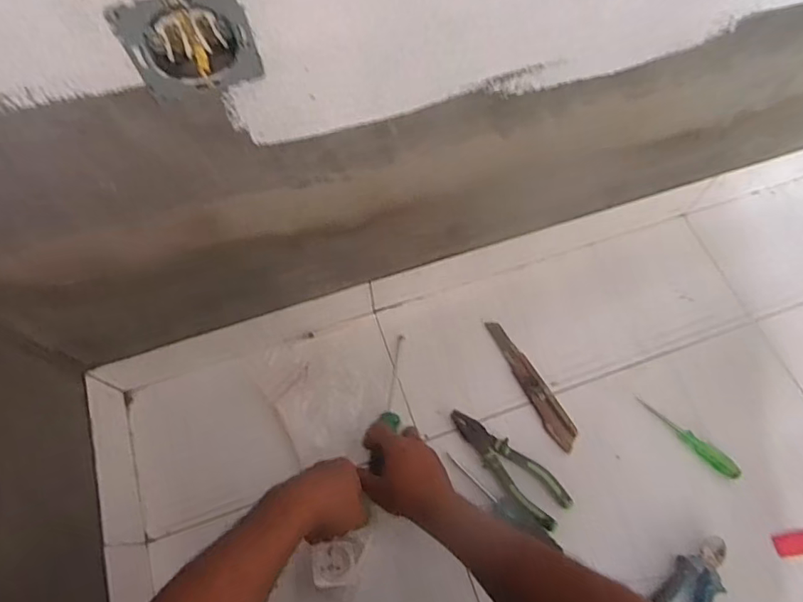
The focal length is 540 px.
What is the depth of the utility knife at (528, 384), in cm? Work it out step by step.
Edges: (486, 321), (573, 447)
Real span across the line of sight ≈ 20.6 cm
Span in the image = √((573 - 486)² + (447 - 321)²) = 153 px
Distance = focal length · real span / span in the image = 540 · 20.6 / 153 = 72.7 cm
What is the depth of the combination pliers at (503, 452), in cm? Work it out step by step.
Edges: (459, 411), (565, 509)
Real span across the line of sight ≈ 18.2 cm
Span in the image = √((565 - 459)² + (509 - 411)²) = 144 px
Distance = focal length · real span / span in the image = 540 · 18.2 / 144 = 68.2 cm
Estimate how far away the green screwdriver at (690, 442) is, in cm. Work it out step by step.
Edges: (637, 397), (738, 478)
Real span across the line of sight ≈ 16.6 cm
Span in the image = √((738 - 637)² + (478 - 397)²) = 129 px
Distance = focal length · real span / span in the image = 540 · 16.6 / 129 = 69.5 cm
